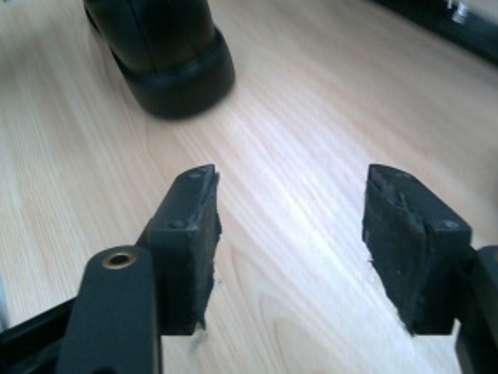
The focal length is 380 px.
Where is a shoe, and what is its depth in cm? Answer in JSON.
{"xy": [147, 9], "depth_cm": 22.3}
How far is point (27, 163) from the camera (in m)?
0.281
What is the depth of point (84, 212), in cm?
24.8
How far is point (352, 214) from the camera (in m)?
0.216
